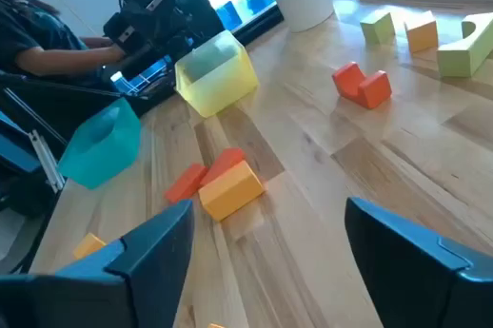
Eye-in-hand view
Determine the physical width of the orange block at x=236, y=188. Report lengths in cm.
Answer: approximately 4.0 cm
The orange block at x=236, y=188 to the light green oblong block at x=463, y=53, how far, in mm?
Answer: approximately 246 mm
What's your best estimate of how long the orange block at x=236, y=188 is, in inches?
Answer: approximately 2.4 in
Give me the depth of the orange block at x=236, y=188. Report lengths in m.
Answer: approximately 0.313 m
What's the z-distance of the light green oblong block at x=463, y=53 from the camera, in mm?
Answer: approximately 280 mm
